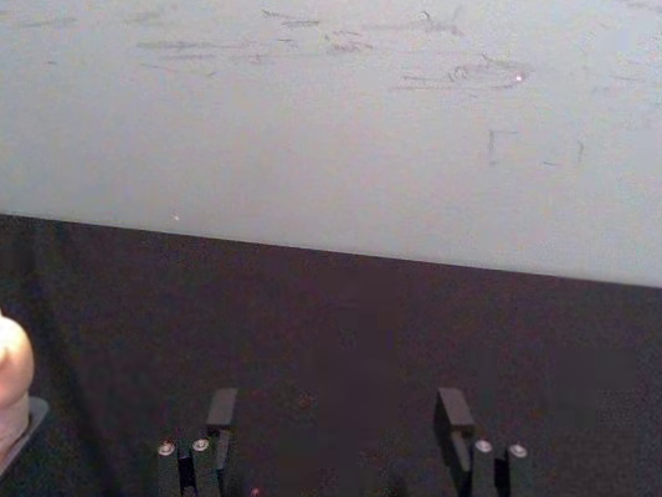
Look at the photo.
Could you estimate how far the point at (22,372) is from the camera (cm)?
About 11.1 cm.

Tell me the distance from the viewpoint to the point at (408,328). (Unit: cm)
About 34.4 cm.

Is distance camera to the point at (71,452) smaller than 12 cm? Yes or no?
No.

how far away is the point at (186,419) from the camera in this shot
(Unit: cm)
About 27.4 cm.

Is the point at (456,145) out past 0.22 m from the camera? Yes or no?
Yes.

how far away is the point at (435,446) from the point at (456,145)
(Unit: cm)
About 21.0 cm.

